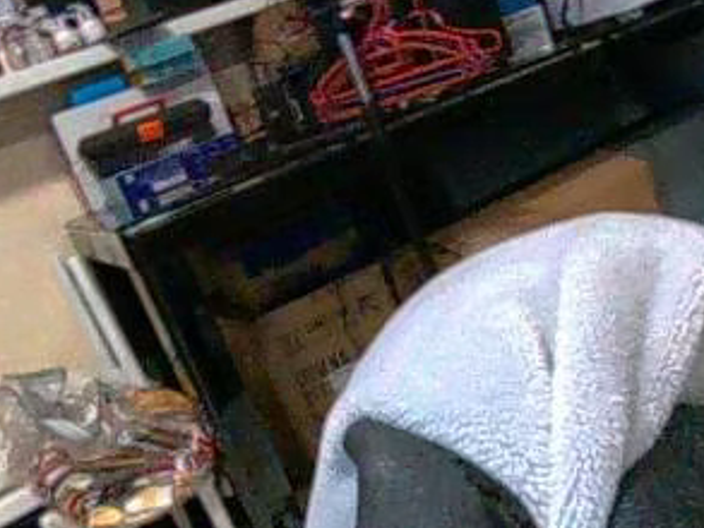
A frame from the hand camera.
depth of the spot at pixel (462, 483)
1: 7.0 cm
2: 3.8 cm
1: 7.0 cm
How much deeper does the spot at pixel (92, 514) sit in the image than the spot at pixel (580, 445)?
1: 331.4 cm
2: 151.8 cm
2: 151.8 cm
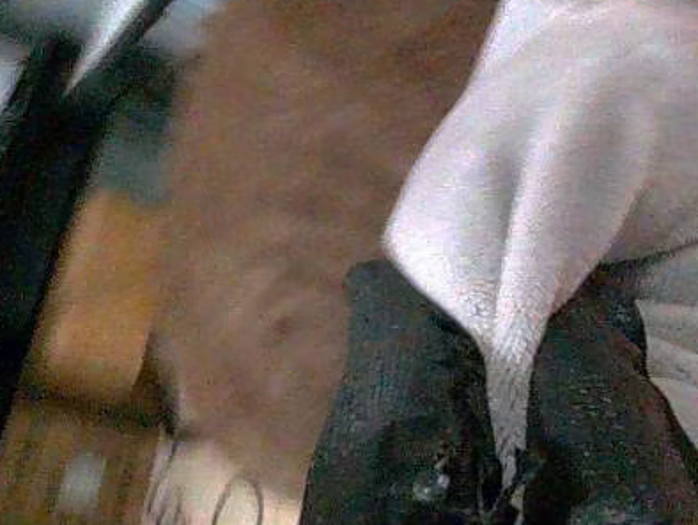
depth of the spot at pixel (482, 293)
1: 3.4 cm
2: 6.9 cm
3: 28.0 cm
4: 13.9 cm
2: 6.9 cm
